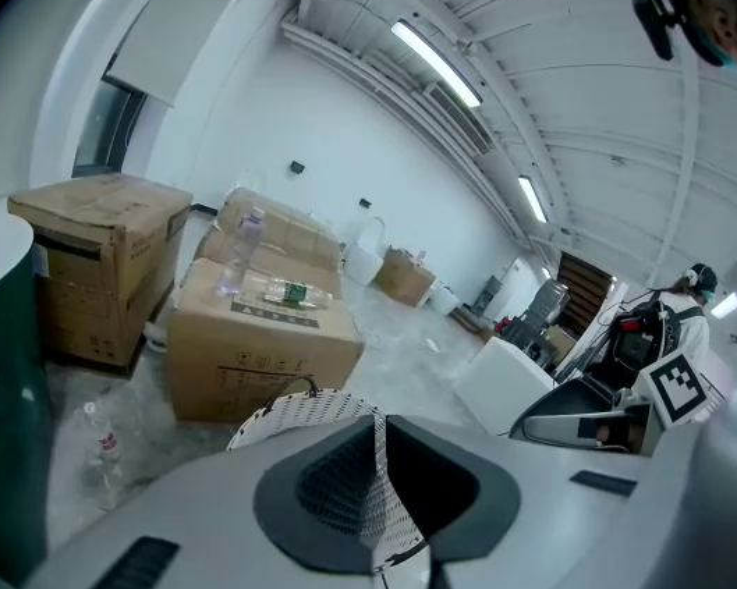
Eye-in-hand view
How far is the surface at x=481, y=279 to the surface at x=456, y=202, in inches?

85.3 inches

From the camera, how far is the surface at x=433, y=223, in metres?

3.684 metres

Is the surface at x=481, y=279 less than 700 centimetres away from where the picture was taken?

yep

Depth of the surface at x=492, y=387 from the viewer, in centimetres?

139.5 centimetres

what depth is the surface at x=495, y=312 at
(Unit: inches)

199.1 inches

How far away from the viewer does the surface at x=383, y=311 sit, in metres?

2.488 metres

